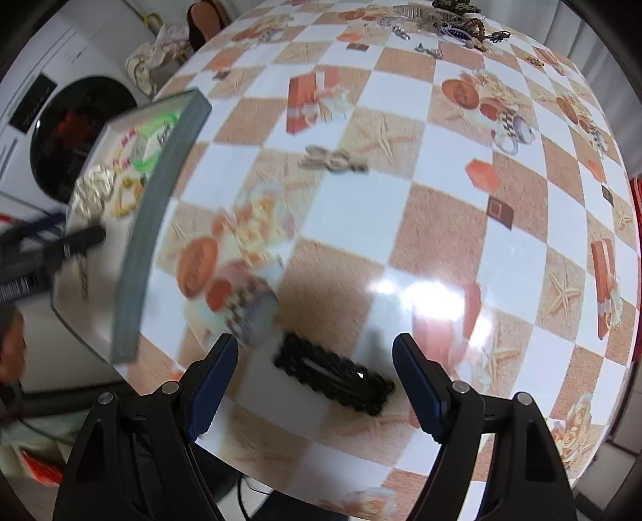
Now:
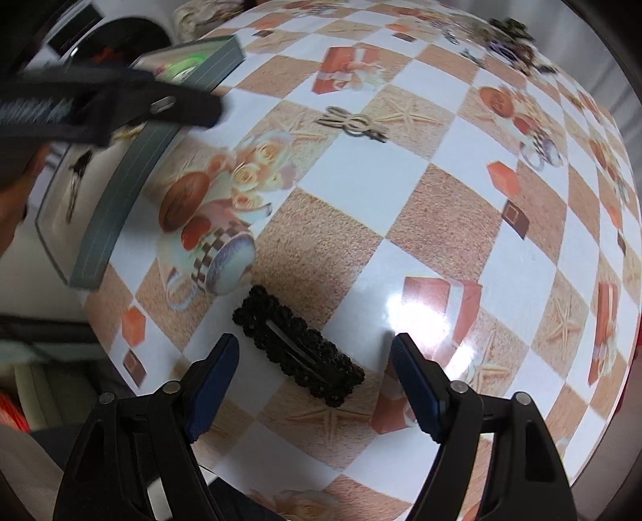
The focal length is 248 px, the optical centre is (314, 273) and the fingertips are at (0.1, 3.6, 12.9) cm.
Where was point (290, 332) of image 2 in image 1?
[326, 365]
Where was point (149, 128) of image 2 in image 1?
[143, 200]
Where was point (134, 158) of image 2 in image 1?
[137, 232]
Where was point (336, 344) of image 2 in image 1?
[366, 366]
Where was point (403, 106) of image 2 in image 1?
[376, 128]
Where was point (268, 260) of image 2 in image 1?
[292, 308]
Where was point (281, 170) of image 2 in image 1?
[281, 223]
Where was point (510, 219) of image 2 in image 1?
[495, 214]
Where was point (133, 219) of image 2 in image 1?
[153, 291]
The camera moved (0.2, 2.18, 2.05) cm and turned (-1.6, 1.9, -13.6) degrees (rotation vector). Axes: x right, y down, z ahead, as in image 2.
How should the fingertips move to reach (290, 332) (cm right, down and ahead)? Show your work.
Match in image 1: (326, 365)
Lens distortion: too large to triangulate
Depth ~ 13.3 cm
Right of the camera = (x - centre x) * depth / focal length = (290 - 314) * 13.3 / 248 = -1.3 cm
Down from the camera = (y - centre y) * depth / focal length = (332 - 273) * 13.3 / 248 = 3.2 cm
Offset = (right, down, depth) - fingertips = (-1.3, 3.2, 13.3) - (0.1, 3.6, 12.9) = (-1.4, -0.4, 0.4) cm
Would the fingertips close on that exact spot? yes
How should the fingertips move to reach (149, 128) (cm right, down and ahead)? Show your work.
Match in image 1: (143, 200)
Lens distortion: too large to triangulate
Depth ~ 14.7 cm
Right of the camera ~ -13.9 cm
Down from the camera ~ -12.2 cm
Offset = (right, down, depth) - fingertips = (-13.9, -12.2, 14.7) - (0.1, 3.6, 12.9) = (-14.0, -15.8, 1.8) cm
Would the fingertips close on that exact spot? no
